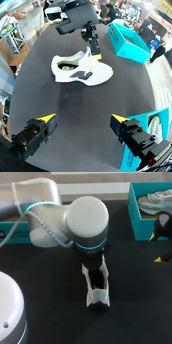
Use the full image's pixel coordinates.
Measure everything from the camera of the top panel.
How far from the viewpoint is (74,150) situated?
0.240m

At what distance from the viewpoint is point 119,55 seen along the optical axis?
470 mm

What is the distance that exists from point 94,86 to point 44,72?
27.6cm

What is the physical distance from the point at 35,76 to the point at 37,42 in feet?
1.092

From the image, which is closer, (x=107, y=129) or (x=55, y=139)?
(x=55, y=139)

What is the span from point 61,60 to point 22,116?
13.10 inches

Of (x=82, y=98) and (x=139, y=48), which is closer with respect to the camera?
(x=82, y=98)

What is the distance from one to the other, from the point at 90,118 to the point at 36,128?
276 millimetres

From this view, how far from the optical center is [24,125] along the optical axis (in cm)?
23.7

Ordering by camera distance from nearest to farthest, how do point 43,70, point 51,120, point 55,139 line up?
point 51,120 < point 55,139 < point 43,70

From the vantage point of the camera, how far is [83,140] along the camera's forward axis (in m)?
0.265

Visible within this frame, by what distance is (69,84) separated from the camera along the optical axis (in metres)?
0.349

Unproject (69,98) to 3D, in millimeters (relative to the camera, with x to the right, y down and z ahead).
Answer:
(-72, 56, 326)

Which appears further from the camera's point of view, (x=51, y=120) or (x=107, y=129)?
(x=107, y=129)

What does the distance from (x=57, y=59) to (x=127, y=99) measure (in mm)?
400

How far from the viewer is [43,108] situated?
290 mm

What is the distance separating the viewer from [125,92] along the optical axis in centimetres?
38.0

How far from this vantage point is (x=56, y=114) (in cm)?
29.1

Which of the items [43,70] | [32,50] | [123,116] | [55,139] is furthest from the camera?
[32,50]

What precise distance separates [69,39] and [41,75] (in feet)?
1.142

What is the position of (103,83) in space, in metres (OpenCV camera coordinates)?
(0.087, -0.014, 0.379)

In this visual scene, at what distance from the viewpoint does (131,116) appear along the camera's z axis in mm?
298

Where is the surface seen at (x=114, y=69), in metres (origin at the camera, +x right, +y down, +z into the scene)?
(0.174, -0.096, 0.425)
